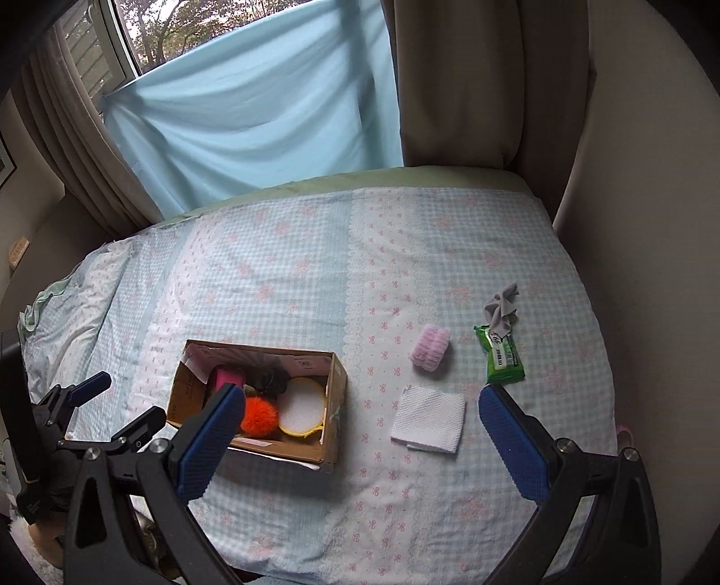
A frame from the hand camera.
**Question:** How far from the camera would you say the green packet at x=501, y=355 is?
A: 23.2 cm B: 42.6 cm
**Answer:** B

**Question:** What's farther from the viewpoint: the grey cloth at x=502, y=308 or the spot at x=258, y=141?
A: the grey cloth at x=502, y=308 B: the spot at x=258, y=141
**Answer:** B

**Question:** Give me the depth of the pink scrunchie at x=431, y=348.
A: 45.1 cm B: 13.7 cm C: 24.8 cm
**Answer:** A

**Question:** camera to the spot at x=512, y=487 distance pls
A: 99.2 cm B: 57.5 cm C: 33.3 cm
**Answer:** C

**Question:** Which has the lower depth value, the spot at x=495, y=198 or the white folded cloth at x=430, y=418?
A: the spot at x=495, y=198 B: the white folded cloth at x=430, y=418
**Answer:** B

**Question:** In this picture, how far from the camera is the spot at x=223, y=518?
A: 17.8 cm B: 36.9 cm
**Answer:** B

**Question:** Is the spot at x=474, y=229 nearer the camera than the spot at x=418, y=398 is?
A: No B: Yes
**Answer:** A

**Question:** Can you tell how far the spot at x=460, y=527 is from the camera?
A: 31.8 cm B: 7.5 cm C: 15.4 cm
**Answer:** A

